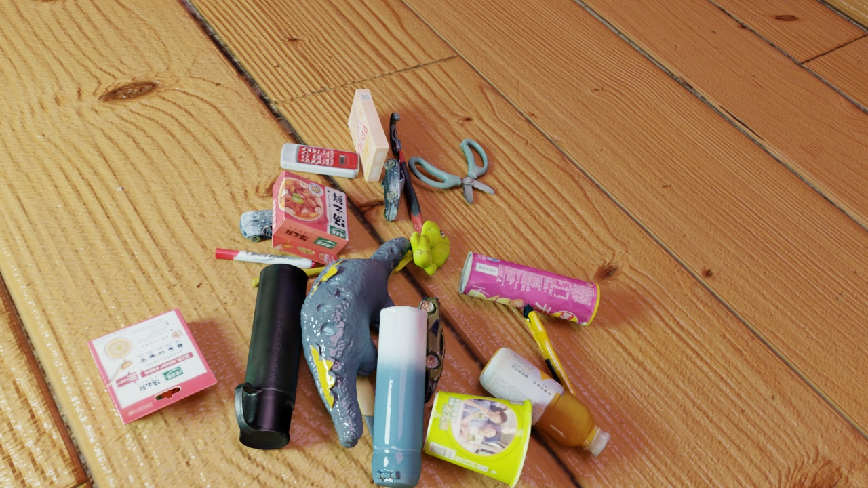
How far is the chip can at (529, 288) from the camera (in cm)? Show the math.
Edges: (461, 271), (598, 306)
Actual size parallel to the image plane ≈ 22.3 cm
Size in pixels = √((598 − 461)² + (306 − 271)²) = 141 px
Focal length ≈ 620 px
Depth = focal length × actual size / size in pixels = 620 × 22.3 / 141 = 98.1 cm
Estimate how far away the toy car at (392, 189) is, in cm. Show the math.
Edges: (396, 160), (386, 220)
Actual size parallel to the image plane ≈ 10.5 cm
Size in pixels = √((396 − 386)² + (220 − 160)²) = 61 px
Depth = focal length × actual size / size in pixels = 620 × 10.5 / 61 = 106.7 cm
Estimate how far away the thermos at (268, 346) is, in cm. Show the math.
Edges: (282, 263), (258, 449)
Actual size parallel to the image plane ≈ 24.2 cm
Size in pixels = √((282 − 258)² + (449 − 263)²) = 188 px
Depth = focal length × actual size / size in pixels = 620 × 24.2 / 188 = 79.8 cm
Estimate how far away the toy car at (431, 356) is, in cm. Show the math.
Edges: (425, 297), (431, 397)
Actual size parallel to the image plane ≈ 14.0 cm
Size in pixels = √((431 − 425)² + (397 − 297)²) = 100 px
Depth = focal length × actual size / size in pixels = 620 × 14.0 / 100 = 86.8 cm
